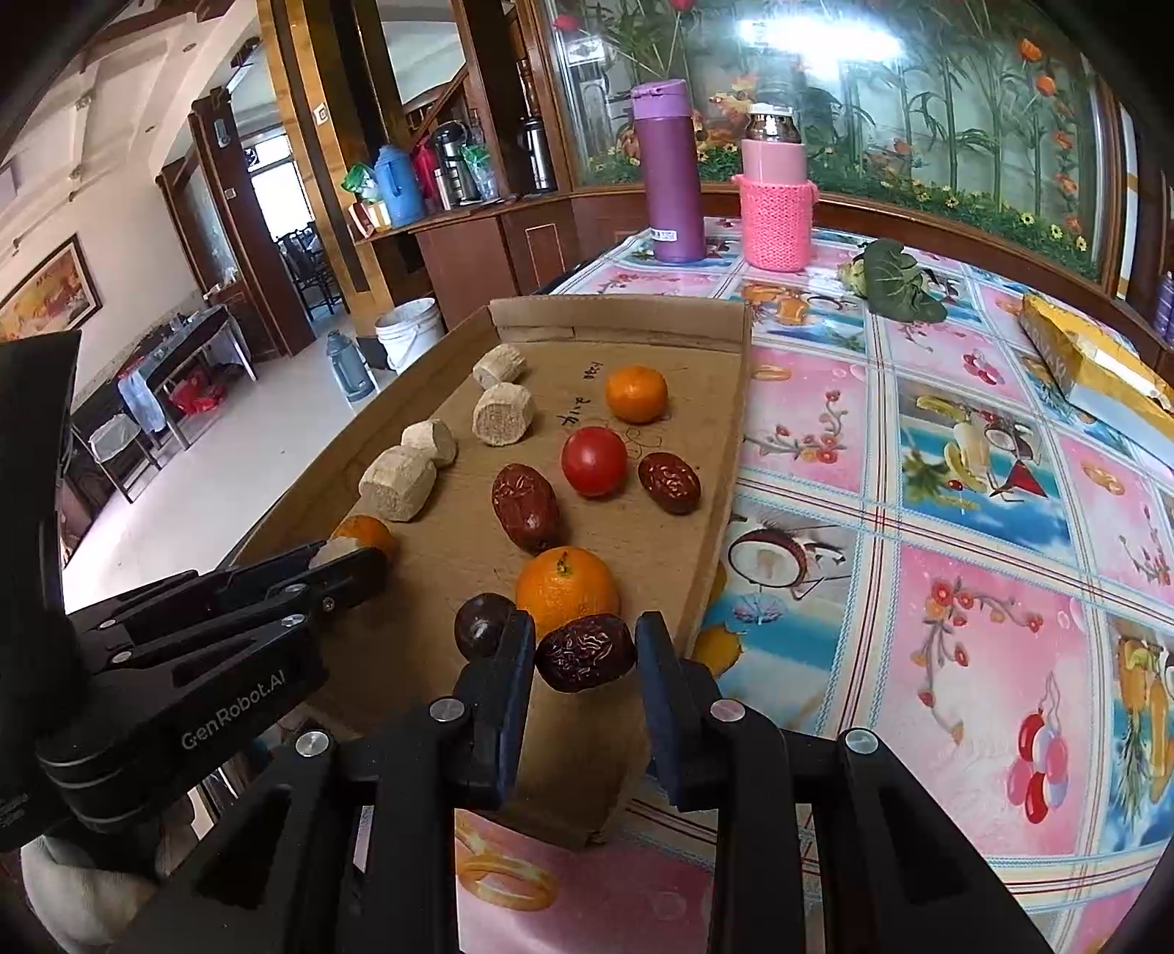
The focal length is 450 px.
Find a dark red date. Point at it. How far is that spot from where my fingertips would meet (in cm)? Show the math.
Where the fingertips would meet: at (583, 630), depth: about 12.9 cm
Dark red date: at (670, 481), depth: about 18.6 cm
Forward = object depth - fingertip depth = 18.6 - 12.9 = 5.7 cm
Right of the fingertips: about 3.7 cm
Down from the fingertips: about -4.7 cm
Straight-line distance = sqrt(forward^2 + right^2 + down^2) = sqrt(5.7^2 + 3.7^2 + (-4.7)^2) = 8.3 cm
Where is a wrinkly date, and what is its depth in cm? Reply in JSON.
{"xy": [593, 650], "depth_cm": 11.6}
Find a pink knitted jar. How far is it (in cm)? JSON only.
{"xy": [776, 213], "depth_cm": 34.7}
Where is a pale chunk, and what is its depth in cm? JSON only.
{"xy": [397, 485], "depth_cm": 20.2}
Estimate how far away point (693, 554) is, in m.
0.179
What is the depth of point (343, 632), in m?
0.179
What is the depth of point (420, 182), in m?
1.420
